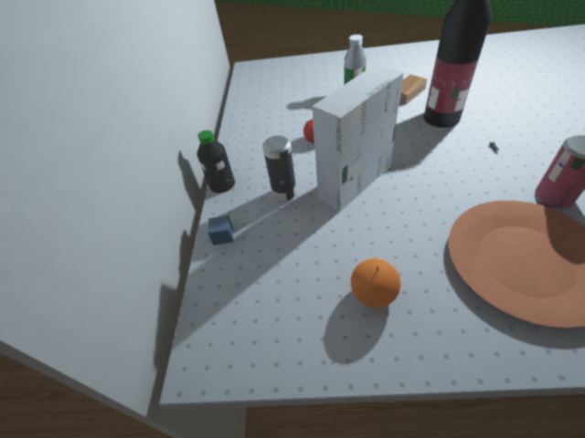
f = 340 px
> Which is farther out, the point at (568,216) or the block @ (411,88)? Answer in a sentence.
It would be the block @ (411,88).
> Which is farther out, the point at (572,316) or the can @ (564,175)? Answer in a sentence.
It would be the can @ (564,175).
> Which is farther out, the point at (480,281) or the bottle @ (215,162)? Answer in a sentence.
It would be the bottle @ (215,162).
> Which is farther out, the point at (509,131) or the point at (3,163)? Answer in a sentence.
It would be the point at (509,131).
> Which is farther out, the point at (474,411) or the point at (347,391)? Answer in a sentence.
It would be the point at (474,411).
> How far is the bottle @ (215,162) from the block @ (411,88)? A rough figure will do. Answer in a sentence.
I get 569 mm.
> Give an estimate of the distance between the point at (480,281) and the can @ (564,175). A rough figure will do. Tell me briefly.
approx 246 mm
